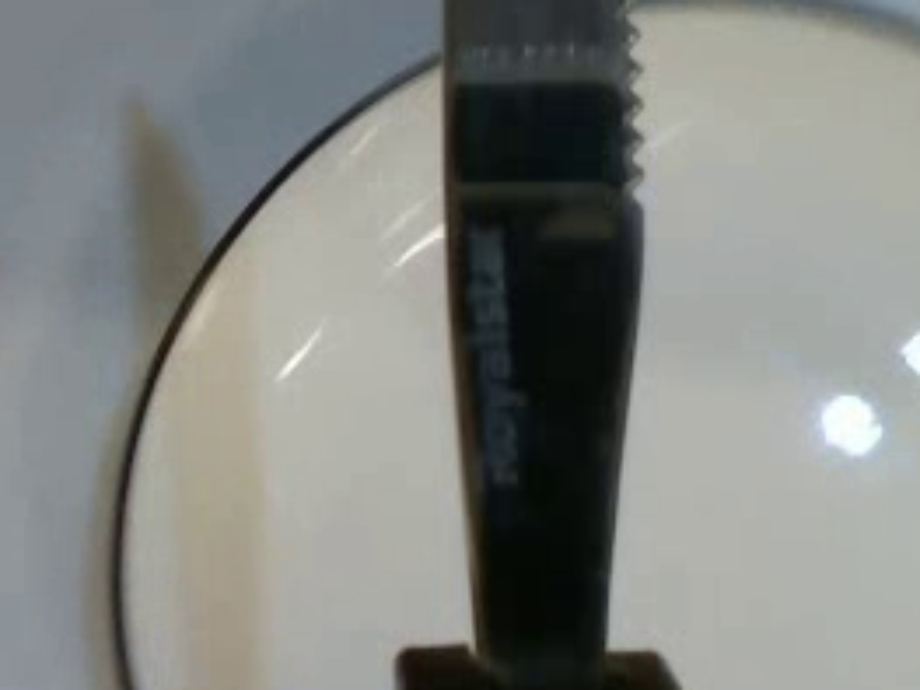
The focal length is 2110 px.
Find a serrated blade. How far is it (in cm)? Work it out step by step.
Pixel: (540, 71)
Edges: (445, 127), (631, 122)
Size in pixels = sqrt((631 - 445)^2 + (127 - 122)^2) = 186 px
Physical size: about 1.3 cm
Depth = focal length * physical size / size in pixels = 2110 * 1.3 / 186 = 14.7 cm
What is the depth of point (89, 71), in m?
0.39
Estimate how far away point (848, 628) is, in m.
0.36
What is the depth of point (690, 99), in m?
0.36
